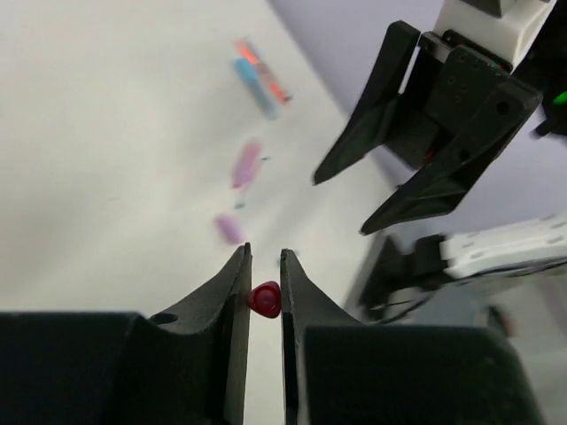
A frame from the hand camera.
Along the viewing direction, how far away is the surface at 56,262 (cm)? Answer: The surface at 56,262 sits about 33.1cm away.
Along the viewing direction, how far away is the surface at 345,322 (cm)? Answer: The surface at 345,322 sits about 7.2cm away.
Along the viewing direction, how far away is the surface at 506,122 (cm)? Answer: The surface at 506,122 sits about 19.4cm away.
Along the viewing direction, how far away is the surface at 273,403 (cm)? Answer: The surface at 273,403 sits about 44.2cm away.
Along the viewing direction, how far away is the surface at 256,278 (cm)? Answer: The surface at 256,278 sits about 48.3cm away.
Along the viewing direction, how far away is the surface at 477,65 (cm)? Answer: The surface at 477,65 sits about 20.9cm away.
